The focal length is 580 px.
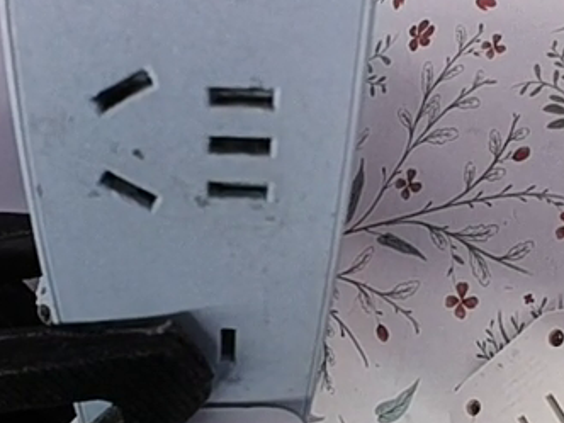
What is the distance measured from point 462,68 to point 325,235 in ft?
0.678

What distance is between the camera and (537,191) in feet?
0.705

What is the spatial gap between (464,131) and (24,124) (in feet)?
0.705

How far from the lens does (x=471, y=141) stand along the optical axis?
0.801 ft

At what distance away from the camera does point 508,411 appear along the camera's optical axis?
184mm

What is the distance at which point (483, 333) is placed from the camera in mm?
217

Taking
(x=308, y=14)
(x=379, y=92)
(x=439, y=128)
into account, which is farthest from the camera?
(x=379, y=92)

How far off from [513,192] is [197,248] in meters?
0.180

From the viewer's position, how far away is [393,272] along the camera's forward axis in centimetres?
25.8

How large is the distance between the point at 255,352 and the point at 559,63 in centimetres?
19.6

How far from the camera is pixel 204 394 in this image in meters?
0.090

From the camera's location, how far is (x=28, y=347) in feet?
0.271

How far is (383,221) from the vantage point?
27.0 centimetres

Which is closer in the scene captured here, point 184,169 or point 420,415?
point 184,169

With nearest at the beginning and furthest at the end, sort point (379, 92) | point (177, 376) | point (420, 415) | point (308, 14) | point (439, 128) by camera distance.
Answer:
1. point (308, 14)
2. point (177, 376)
3. point (420, 415)
4. point (439, 128)
5. point (379, 92)

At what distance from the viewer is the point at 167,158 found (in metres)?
0.071

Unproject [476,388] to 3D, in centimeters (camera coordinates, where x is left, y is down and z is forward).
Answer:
(-7.1, 6.3, 19.5)

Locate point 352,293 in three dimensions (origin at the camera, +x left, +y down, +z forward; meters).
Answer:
(-0.034, 0.038, 0.272)

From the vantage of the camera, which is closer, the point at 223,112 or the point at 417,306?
the point at 223,112

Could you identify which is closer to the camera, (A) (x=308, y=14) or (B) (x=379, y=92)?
(A) (x=308, y=14)

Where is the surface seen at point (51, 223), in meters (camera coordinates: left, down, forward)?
(0.032, 0.001, 0.075)

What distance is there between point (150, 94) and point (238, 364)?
4.7 cm
